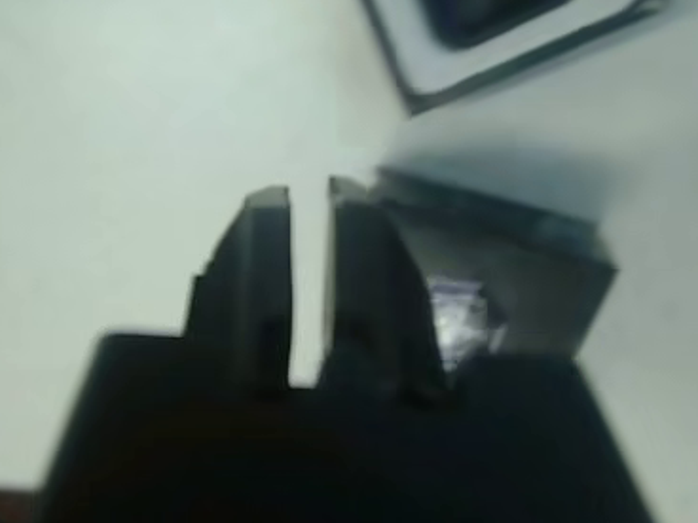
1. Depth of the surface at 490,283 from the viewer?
Approximately 119 mm.
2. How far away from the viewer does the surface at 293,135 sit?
Its depth is about 145 mm.
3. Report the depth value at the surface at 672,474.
The surface at 672,474 sits about 157 mm away.
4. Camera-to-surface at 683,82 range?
Depth: 120 mm.
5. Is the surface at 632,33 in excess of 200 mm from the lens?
no
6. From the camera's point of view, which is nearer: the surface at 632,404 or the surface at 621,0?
The nearer one is the surface at 621,0.
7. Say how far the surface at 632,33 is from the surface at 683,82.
My estimate is 15 mm.
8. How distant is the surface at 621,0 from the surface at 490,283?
Around 57 mm.
